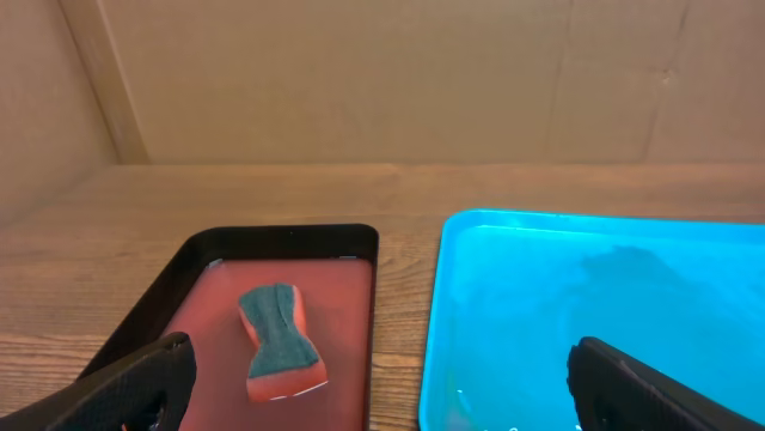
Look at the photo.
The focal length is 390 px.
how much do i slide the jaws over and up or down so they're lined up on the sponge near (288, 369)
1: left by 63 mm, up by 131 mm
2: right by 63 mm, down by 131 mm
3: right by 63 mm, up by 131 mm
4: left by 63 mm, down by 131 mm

4

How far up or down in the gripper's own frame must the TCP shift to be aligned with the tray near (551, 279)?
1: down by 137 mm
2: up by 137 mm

1

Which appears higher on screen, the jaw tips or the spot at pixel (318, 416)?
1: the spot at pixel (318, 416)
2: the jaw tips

2

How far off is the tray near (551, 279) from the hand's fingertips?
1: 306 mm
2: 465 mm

1

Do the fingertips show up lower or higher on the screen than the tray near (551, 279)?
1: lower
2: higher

1

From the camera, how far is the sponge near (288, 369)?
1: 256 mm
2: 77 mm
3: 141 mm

1

